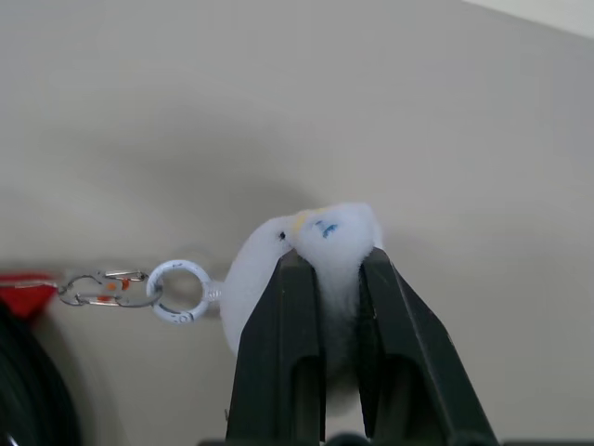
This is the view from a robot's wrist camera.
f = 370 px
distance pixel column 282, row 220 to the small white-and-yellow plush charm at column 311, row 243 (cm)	2.3
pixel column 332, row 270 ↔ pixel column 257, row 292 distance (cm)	2.6
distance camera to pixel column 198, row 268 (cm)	13.6
